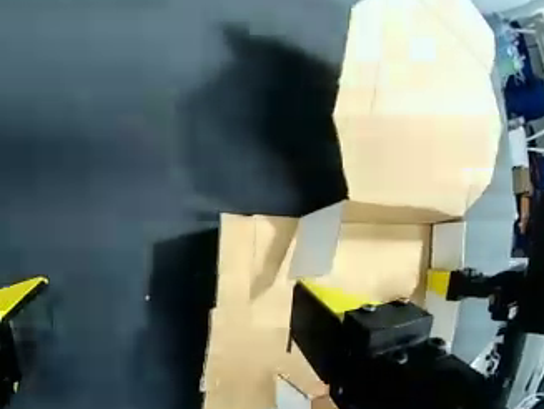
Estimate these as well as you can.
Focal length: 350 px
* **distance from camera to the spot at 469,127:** 10 in
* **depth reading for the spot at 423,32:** 8 in
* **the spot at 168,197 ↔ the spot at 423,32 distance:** 7 in
